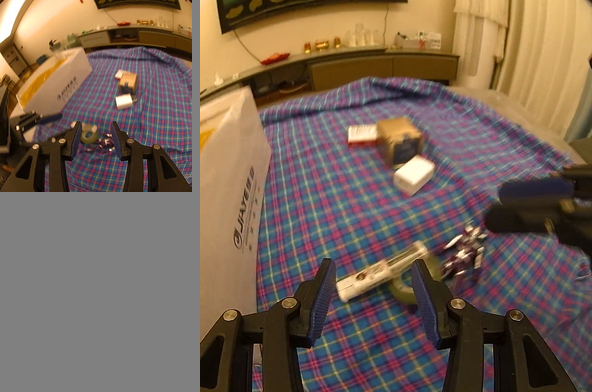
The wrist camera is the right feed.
Measured from the camera, the low cabinet at (373, 67) is 116.2 cm away.
A gripper closing on the white charger at (414, 175) needs an opening of about 3.3 cm.
In camera coordinates, the small red-and-white box at (362, 135) has a depth of 28.9 cm.
